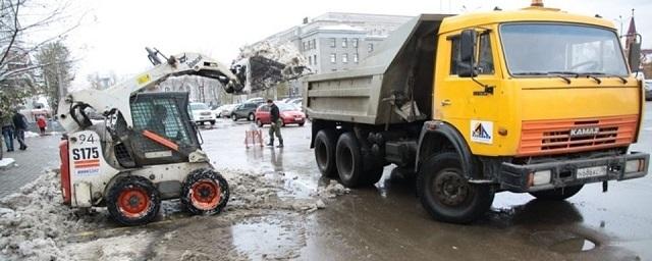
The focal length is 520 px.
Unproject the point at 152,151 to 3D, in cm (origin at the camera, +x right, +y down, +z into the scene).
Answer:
(-240, 29, 718)

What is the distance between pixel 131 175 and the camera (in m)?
6.95

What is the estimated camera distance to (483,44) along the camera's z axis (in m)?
5.76

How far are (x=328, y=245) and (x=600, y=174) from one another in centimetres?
307

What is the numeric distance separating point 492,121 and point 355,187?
12.7 ft

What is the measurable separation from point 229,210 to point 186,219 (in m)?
0.67

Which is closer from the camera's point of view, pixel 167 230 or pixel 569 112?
pixel 569 112

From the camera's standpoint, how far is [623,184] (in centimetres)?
838

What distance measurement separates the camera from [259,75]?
26.7 ft

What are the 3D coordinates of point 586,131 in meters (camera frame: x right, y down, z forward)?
(2.82, 0.01, 5.63)

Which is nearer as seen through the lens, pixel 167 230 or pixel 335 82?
pixel 167 230

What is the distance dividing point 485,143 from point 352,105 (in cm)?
324

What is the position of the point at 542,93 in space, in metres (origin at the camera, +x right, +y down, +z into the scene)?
(2.23, -0.38, 5.36)

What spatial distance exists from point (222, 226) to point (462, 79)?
3.52m

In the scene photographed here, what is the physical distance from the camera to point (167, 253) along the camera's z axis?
5.69 m

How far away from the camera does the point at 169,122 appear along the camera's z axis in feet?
24.2

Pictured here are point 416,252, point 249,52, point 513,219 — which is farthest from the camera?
point 249,52

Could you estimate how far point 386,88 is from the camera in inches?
291

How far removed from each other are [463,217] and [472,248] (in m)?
0.72

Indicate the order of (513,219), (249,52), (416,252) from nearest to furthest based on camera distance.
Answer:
(416,252)
(513,219)
(249,52)

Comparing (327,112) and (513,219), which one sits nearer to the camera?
(513,219)

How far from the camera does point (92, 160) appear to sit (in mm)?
6770

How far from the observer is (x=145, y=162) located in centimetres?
715
